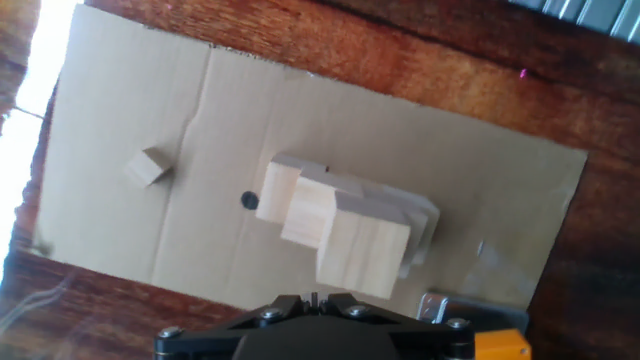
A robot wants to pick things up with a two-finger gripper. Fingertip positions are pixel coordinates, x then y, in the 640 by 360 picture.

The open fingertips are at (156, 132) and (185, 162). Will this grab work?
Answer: No

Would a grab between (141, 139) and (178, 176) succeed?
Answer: Yes

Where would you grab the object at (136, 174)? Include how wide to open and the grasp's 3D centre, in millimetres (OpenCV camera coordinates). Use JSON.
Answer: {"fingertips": [[138, 150], [167, 179]], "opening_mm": 44, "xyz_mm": [-187, -12, 499]}

